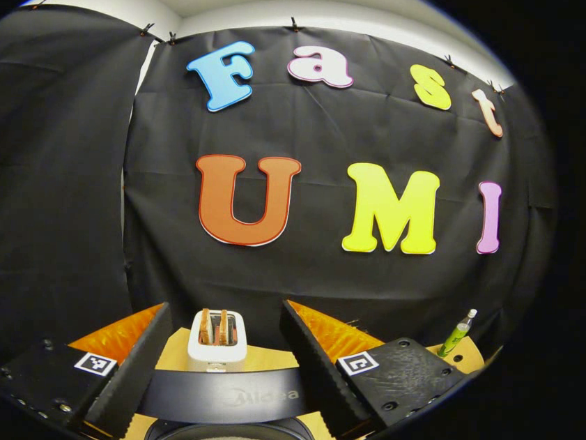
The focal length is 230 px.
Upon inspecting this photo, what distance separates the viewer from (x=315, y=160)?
61.0 cm

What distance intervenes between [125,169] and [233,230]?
1.518ft

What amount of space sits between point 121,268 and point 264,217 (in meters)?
0.54

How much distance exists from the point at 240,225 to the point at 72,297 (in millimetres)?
626

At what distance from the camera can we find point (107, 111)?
1.523ft

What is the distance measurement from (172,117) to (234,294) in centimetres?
69.5

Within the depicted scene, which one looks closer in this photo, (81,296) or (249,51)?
(81,296)

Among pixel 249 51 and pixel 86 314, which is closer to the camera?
pixel 86 314

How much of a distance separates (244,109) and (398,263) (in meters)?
0.70

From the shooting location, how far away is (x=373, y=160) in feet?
1.99

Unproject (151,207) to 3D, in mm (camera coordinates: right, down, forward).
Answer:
(-442, -45, 597)

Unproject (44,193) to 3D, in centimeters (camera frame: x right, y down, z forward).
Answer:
(-66.8, -8.4, 31.5)

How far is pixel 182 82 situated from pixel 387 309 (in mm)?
1105

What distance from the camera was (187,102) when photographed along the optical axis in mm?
599

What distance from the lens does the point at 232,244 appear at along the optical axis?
60.9cm

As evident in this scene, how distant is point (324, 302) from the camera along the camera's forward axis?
60.0 centimetres

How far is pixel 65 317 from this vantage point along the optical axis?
356 millimetres

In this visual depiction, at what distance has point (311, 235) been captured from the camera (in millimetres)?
607

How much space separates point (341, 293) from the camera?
60.0 cm

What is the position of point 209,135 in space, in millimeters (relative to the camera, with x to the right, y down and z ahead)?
(-245, -300, 606)
